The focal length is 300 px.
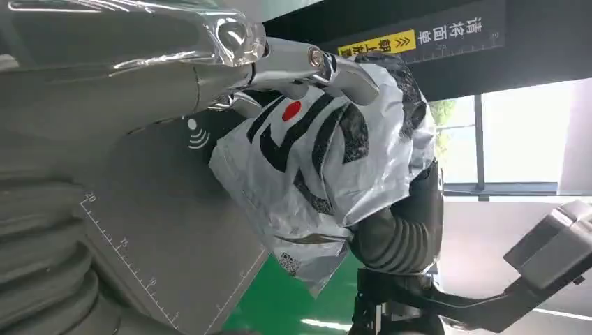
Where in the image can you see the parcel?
(328, 160)

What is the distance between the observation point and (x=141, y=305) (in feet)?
0.786
